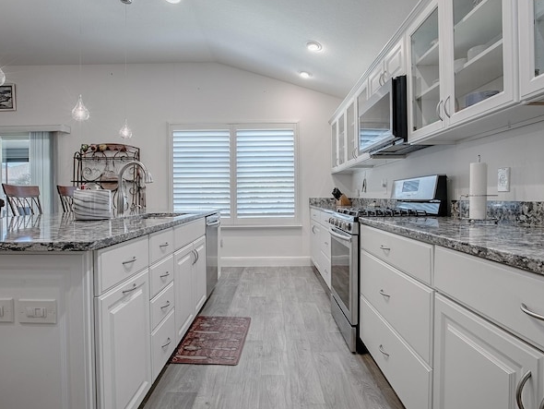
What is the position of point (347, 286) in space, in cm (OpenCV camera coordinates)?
(51, 56, 212)

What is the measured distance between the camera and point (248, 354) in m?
2.02

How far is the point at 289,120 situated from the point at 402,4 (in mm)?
2526

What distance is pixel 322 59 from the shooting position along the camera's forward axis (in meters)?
3.57

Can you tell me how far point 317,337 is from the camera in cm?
226

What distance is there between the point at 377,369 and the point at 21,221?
221 cm

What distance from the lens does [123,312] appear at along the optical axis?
124 cm

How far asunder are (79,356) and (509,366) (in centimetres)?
125

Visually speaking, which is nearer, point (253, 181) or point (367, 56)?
point (367, 56)

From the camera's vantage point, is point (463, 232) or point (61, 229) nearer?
point (463, 232)

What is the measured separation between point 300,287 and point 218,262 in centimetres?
96

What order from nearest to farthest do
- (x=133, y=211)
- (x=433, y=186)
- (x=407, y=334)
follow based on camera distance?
(x=407, y=334) → (x=433, y=186) → (x=133, y=211)

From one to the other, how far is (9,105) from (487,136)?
20.1 ft

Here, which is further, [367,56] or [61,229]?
[367,56]

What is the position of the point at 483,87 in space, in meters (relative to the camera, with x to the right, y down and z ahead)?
(0.93, -0.51, 1.36)

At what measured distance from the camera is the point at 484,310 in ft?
2.75

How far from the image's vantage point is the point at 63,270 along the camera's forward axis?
3.43 feet

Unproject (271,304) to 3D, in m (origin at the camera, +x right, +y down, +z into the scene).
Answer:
(0.00, 0.95, 2.99)

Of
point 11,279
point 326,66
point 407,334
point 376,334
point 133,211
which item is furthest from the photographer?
point 326,66

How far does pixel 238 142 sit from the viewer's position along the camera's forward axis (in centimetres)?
464

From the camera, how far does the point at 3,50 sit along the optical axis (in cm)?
433

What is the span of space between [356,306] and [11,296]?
5.68 ft

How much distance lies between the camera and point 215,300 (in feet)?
10.2
